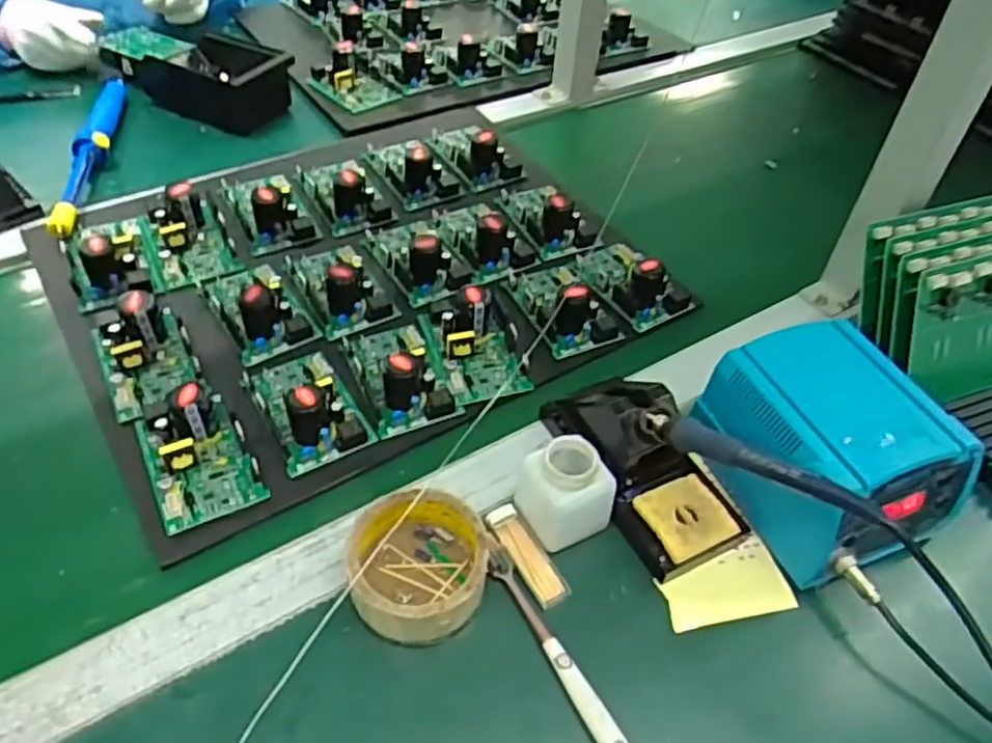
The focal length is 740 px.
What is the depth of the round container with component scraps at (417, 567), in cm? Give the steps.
Edges: (416, 488), (416, 645)
True span ≈ 9.8 cm
Span in the image = 645 - 488 = 157 px
Distance = focal length · true span / span in the image = 740 · 9.8 / 157 = 46.2 cm
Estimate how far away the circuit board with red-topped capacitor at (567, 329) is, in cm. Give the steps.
Edges: (504, 285), (625, 338)
True span ≈ 11.8 cm
Span in the image = √((625 - 504)² + (338 - 285)²) = 132 px
Distance = focal length · true span / span in the image = 740 · 11.8 / 132 = 66.2 cm
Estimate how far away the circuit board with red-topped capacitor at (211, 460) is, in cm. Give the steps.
Edges: (181, 384), (234, 513)
True span ≈ 10.0 cm
Span in the image = √((234 - 181)² + (513 - 384)²) = 139 px
Distance = focal length · true span / span in the image = 740 · 10.0 / 139 = 53.2 cm
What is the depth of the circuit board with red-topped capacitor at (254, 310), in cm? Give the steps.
Edges: (237, 272), (284, 353)
True span ≈ 8.1 cm
Span in the image = √((284 - 237)² + (353 - 272)²) = 94 px
Distance = focal length · true span / span in the image = 740 · 8.1 / 94 = 63.8 cm
